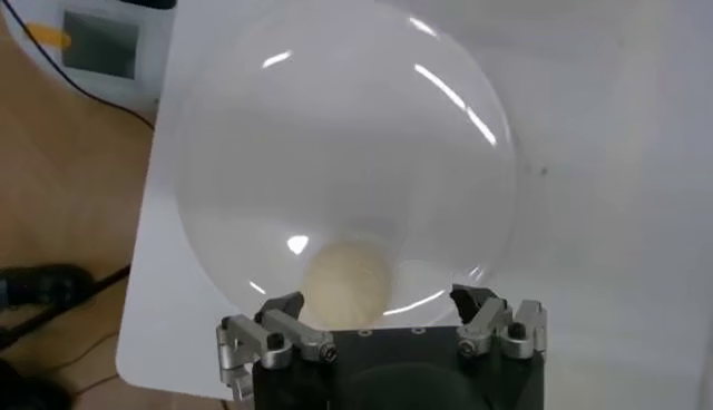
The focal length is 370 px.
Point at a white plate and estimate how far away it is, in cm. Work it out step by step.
Location: (354, 147)
Opposite edges: (181, 159), (515, 167)
Apparent size = sqrt((515 - 181)^2 + (167 - 159)^2) = 334 px
Physical size: about 31.7 cm
Depth = focal length * physical size / apparent size = 370 * 31.7 / 334 = 35.1 cm
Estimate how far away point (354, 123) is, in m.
0.35
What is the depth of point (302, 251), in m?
0.35
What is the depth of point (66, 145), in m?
1.00
